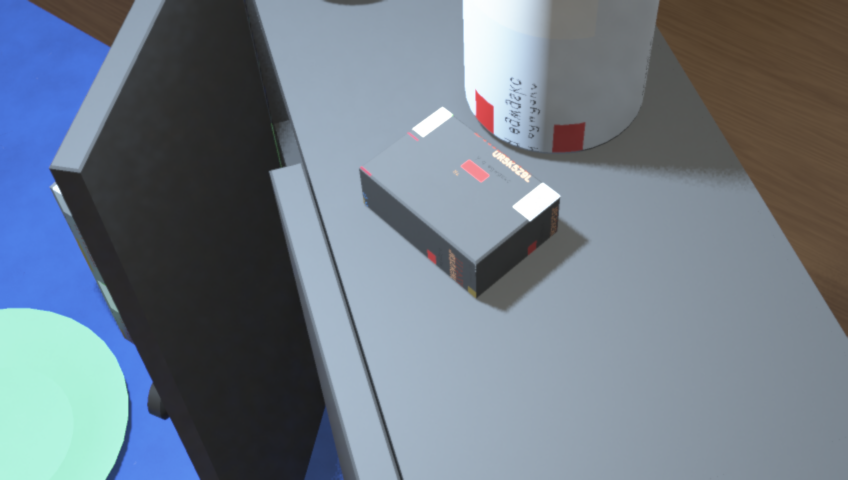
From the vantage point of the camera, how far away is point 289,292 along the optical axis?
2.651 feet

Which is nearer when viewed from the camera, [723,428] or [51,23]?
[723,428]

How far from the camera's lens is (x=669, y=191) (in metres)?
0.45

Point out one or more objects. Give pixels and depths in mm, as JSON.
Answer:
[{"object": "box", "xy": [460, 201], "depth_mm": 417}]

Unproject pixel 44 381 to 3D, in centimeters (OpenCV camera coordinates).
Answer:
(-33.3, 12.4, 99.9)

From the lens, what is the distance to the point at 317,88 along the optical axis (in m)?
0.49

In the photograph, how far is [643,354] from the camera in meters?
0.40

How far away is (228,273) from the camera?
26.35 inches

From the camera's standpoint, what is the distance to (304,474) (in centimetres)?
93.2

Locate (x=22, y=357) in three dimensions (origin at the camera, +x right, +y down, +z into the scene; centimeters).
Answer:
(-35.7, 10.4, 101.1)

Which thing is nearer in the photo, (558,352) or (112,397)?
(558,352)

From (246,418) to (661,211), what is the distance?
0.39 meters

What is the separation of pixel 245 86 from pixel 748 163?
1607 millimetres

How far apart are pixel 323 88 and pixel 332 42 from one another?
28 mm

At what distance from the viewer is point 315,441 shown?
0.96 m

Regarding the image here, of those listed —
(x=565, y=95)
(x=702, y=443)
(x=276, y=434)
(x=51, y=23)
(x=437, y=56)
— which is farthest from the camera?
(x=51, y=23)

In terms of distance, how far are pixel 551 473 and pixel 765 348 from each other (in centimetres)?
9.1

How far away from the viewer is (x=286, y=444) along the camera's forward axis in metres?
0.86
